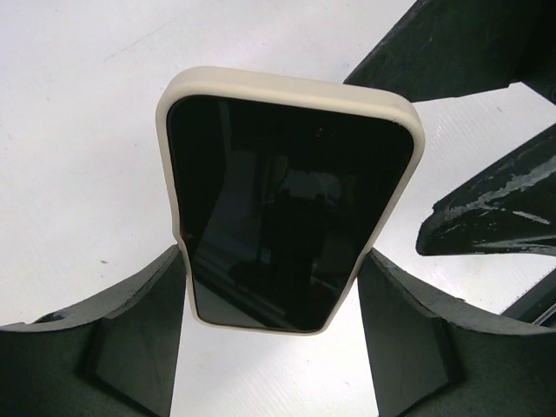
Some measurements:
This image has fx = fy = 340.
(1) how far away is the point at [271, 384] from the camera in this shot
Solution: Somewhere near 318 mm.
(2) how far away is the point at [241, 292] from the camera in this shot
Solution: Somewhere near 145 mm.
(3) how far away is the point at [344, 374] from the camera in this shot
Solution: Somewhere near 324 mm.
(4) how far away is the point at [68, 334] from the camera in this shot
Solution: Somewhere near 61 mm.
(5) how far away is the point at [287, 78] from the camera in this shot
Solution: Somewhere near 88 mm.
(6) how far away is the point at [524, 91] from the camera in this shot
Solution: Somewhere near 374 mm.
